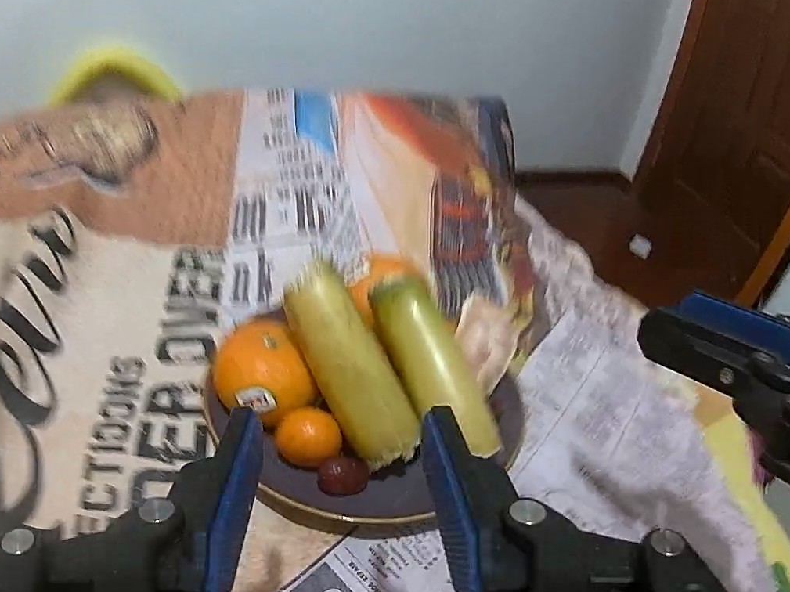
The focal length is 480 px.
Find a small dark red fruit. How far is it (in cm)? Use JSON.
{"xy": [340, 474], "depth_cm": 23.6}
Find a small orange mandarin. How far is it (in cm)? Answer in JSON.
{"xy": [309, 435], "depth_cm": 23.7}
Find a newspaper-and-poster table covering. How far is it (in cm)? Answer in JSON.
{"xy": [47, 294], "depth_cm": 30.3}
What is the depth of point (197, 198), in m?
0.44
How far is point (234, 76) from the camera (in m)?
1.19
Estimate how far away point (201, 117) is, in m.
0.52
